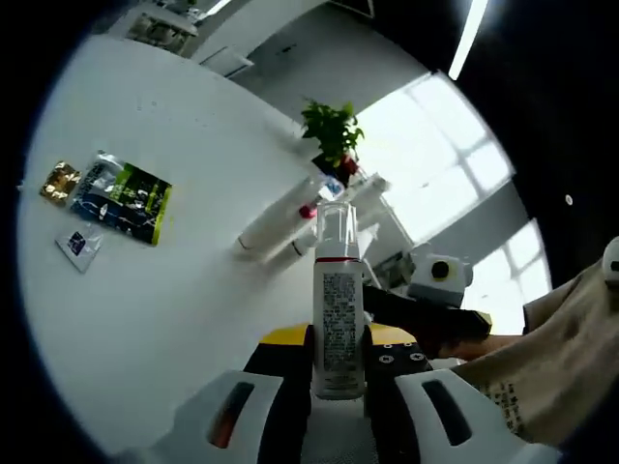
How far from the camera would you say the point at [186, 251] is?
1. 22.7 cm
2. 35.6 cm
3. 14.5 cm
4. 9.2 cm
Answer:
1. 22.7 cm
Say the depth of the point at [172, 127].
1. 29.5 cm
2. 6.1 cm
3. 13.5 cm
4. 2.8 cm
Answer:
1. 29.5 cm
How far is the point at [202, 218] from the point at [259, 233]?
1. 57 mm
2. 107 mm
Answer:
2. 107 mm
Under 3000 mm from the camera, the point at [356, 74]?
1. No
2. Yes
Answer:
2. Yes
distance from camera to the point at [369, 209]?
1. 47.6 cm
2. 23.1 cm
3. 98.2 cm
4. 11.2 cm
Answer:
3. 98.2 cm
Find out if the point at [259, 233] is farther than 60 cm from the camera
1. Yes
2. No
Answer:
2. No
